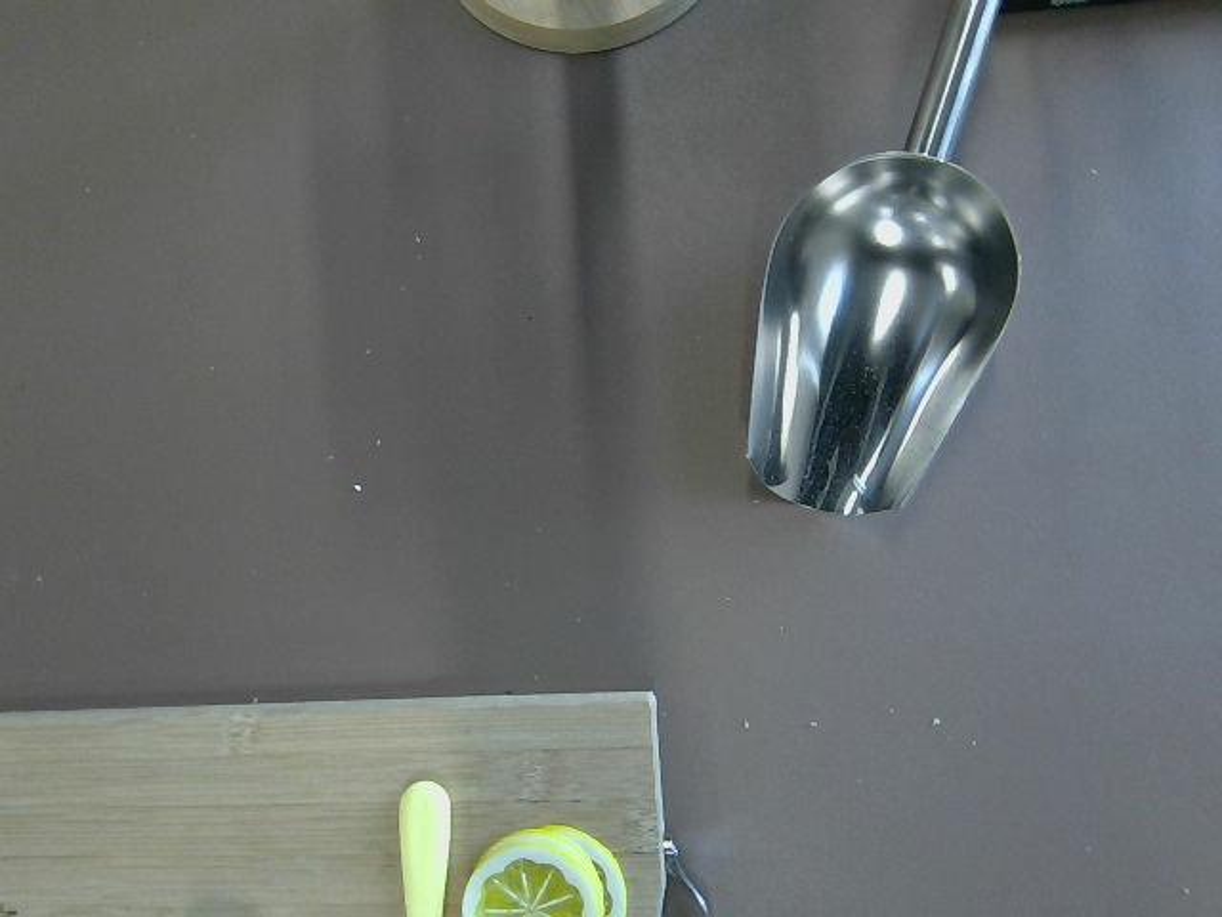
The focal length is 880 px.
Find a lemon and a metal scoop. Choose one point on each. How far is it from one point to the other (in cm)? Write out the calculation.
Lemon: pixel (531, 874), depth ≈ 36.7 cm
Metal scoop: pixel (892, 266), depth ≈ 35.9 cm
Difference across the image ≈ 29.1 cm
Depth difference = 36.7 − 35.9 = 0.8 cm
Total distance = √(difference across the image² + depth difference²) = √(29.1² + 0.8²) = 29.1 cm
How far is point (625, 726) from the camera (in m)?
0.378
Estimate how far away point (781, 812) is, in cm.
38.2
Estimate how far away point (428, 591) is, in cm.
40.4
